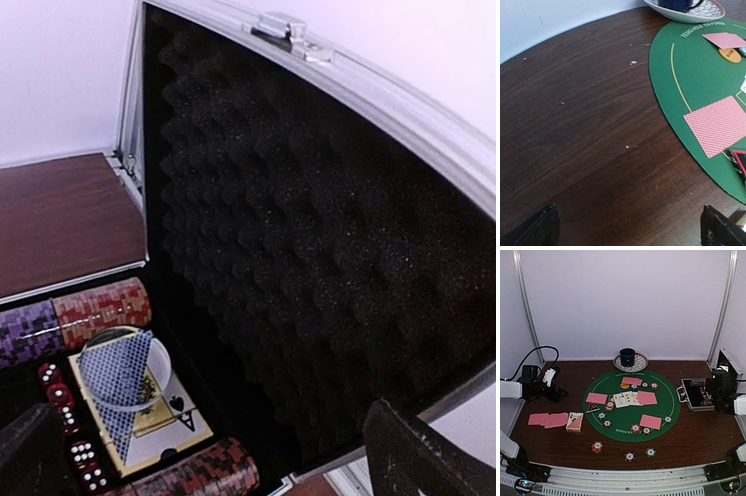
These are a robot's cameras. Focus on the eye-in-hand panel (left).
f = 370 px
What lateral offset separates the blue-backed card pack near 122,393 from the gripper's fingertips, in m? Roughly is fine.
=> 0.06 metres to the left
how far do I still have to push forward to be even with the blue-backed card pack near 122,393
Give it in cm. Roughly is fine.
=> roughly 10 centimetres
